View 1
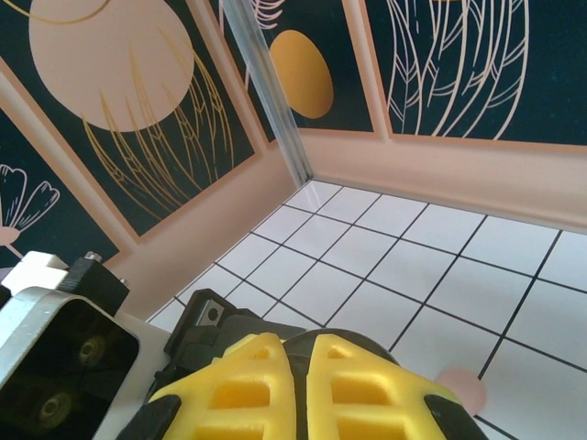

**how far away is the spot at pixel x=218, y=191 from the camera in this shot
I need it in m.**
Around 0.779 m

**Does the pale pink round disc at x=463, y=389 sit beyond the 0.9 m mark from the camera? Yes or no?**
No

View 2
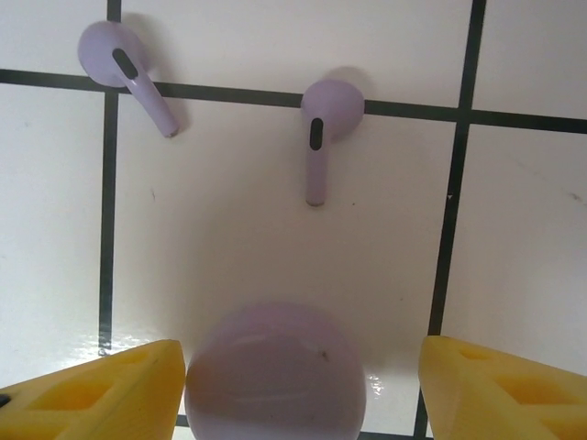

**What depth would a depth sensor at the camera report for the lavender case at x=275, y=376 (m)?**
Around 0.093 m

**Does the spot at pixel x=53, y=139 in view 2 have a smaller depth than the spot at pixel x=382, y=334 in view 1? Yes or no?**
Yes

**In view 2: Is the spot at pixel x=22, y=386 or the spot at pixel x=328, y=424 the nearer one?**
The spot at pixel x=22, y=386

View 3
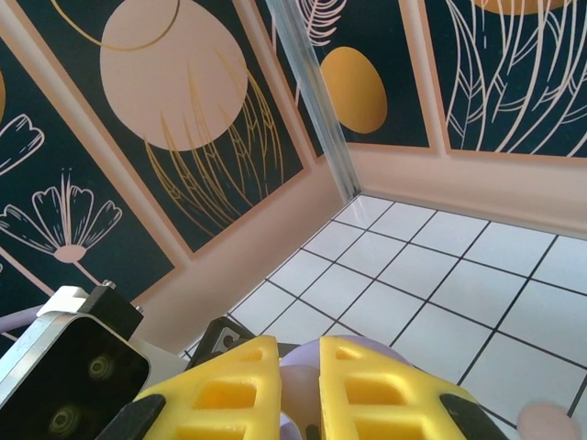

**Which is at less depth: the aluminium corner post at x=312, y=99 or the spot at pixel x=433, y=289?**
The spot at pixel x=433, y=289

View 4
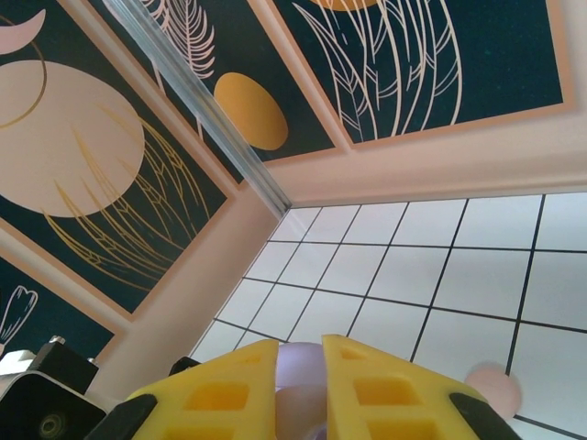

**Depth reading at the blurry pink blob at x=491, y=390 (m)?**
Around 0.344 m

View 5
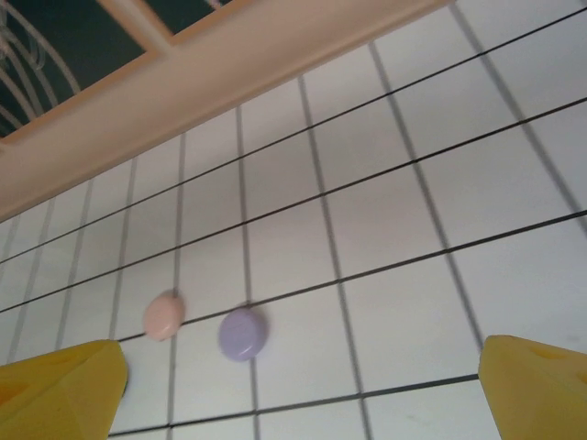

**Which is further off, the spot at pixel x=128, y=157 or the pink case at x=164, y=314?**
The spot at pixel x=128, y=157

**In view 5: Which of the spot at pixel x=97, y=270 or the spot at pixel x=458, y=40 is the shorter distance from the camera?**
The spot at pixel x=458, y=40

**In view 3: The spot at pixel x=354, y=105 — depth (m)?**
Around 0.742 m

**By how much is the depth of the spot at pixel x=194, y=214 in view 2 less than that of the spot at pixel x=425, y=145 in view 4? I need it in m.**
0.467 m

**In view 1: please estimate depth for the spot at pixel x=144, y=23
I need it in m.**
Around 0.614 m

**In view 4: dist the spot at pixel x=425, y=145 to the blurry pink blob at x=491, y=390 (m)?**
Around 0.365 m

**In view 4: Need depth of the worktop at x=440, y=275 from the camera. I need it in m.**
Around 0.490 m

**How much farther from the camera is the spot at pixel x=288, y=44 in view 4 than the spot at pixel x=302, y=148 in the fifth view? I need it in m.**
0.125 m

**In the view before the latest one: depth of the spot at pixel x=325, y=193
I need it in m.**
Around 0.798 m

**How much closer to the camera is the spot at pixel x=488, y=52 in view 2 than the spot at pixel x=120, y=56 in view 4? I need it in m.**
0.555 m

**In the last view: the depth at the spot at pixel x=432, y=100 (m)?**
Around 0.382 m

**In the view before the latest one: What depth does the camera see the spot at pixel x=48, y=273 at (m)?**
Around 0.577 m

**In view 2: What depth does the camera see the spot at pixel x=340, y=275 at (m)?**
Around 0.107 m

